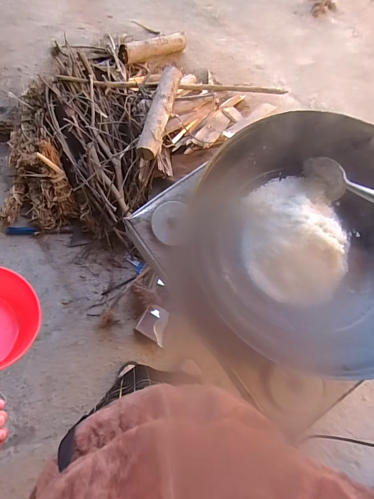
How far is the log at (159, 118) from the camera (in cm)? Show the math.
Endpoints: (175, 66), (144, 160)
Actual size ≈ 36.1 cm
Size in the image = √((175 − 144)² + (160 − 66)²) = 99 px
Focal length ≈ 310 px
Depth = focal length × actual size ÷ size in the image = 310 × 36.1 ÷ 99 = 113.0 cm
